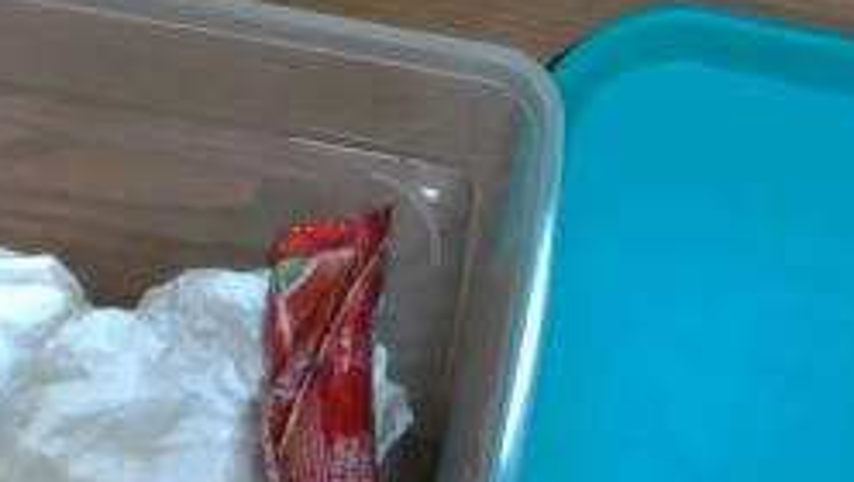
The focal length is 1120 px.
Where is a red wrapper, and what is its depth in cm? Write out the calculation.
Location: (332, 256)
Opposite edges: (266, 418), (373, 418)
Apparent size = 373 - 266 = 107 px
Real size ~ 3.4 cm
Depth = focal length * real size / apparent size = 1120 * 3.4 / 107 = 35.6 cm
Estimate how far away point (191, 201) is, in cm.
38.7
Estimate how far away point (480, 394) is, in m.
0.31
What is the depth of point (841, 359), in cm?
37.0
